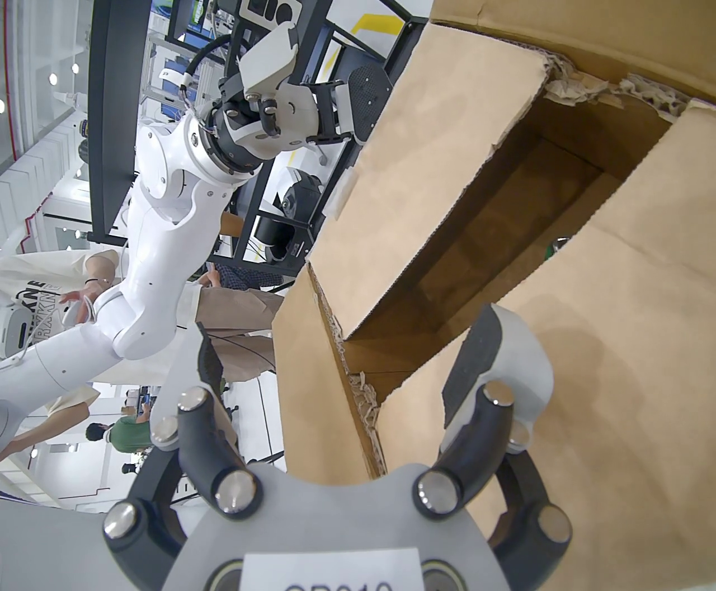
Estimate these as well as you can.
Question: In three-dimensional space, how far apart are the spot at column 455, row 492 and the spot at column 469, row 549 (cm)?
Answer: 1.2 cm

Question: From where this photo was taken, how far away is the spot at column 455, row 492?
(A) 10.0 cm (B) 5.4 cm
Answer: B

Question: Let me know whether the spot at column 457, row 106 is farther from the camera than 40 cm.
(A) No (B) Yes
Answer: A

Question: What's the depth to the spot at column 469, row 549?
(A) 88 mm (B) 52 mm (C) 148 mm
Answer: B

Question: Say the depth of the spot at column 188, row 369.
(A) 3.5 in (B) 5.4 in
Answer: A

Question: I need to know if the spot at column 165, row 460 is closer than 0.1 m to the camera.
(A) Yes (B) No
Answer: A

